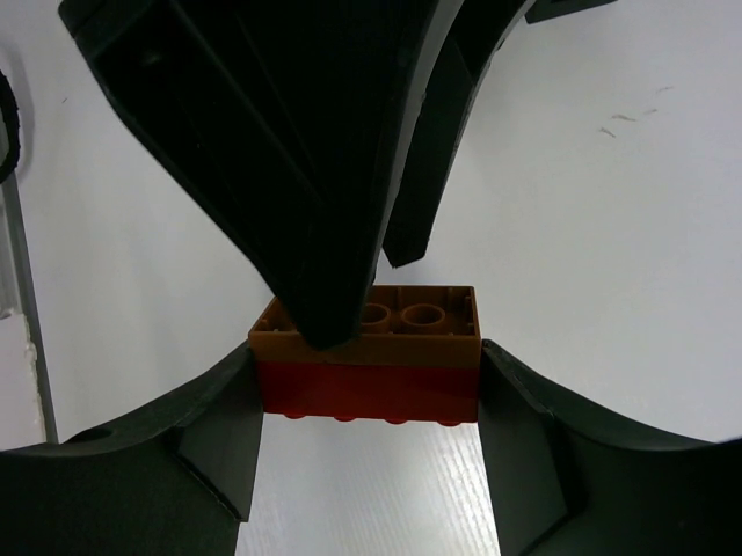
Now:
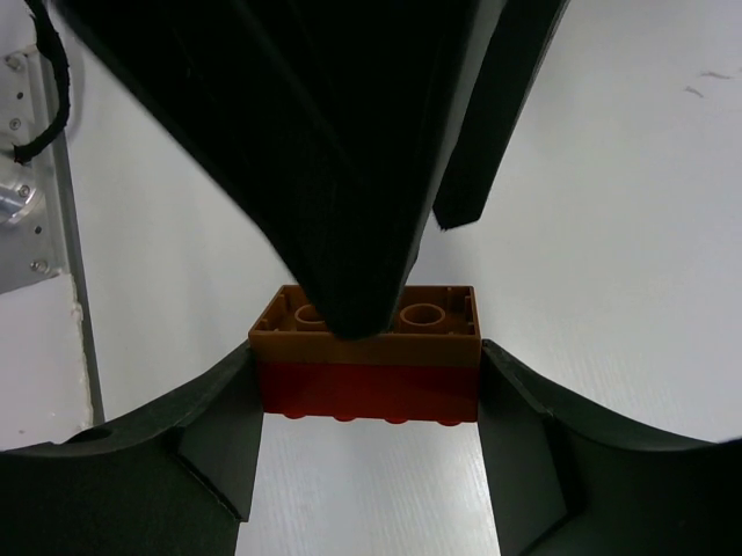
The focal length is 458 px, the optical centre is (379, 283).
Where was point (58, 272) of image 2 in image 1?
[10, 313]
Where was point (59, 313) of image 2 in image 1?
[12, 353]
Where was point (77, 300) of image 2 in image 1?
[30, 339]
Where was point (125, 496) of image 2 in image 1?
on the gripper
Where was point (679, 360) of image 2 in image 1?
[605, 373]
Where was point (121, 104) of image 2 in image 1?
[73, 144]
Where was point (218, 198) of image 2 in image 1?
[174, 235]
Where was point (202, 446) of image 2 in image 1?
on the gripper
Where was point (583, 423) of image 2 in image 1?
on the gripper
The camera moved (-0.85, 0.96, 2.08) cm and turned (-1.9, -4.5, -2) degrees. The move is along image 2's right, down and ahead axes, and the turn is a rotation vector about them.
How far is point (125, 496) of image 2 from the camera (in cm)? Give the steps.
Same point in image 1: it moves with the camera, so can't triangulate
Depth ≈ 6.1 cm
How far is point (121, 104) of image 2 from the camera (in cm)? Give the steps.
Same point in image 1: (73, 144)
Lens distortion: small
Without the rotation = (73, 144) rotated by (1.9, 4.5, 2) degrees = (125, 125)
Disparity in y = 125 - 104 = 21 px
Pixels from centre = 125 - 283 = -158 px
Depth = (focal length * move down - pixels from centre * move ahead) / disparity = (458 * 0.96 - (-158) * 2.08) / 21 = (439.68 - (-328.64)) / 21 = 768.32 / 21 = 36.6 cm
